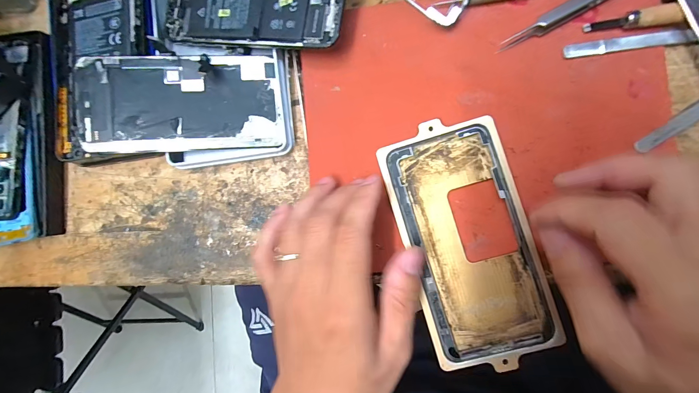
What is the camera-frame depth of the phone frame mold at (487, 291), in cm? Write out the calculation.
Edges: (427, 121), (509, 371)
Real span parallel to the image plane ≈ 18.7 cm
Apparent span = √((509 - 427)² + (371 - 121)²) = 263 px
Focal length ≈ 300 px
Depth = focal length × real span / apparent span = 300 × 18.7 / 263 = 21.3 cm
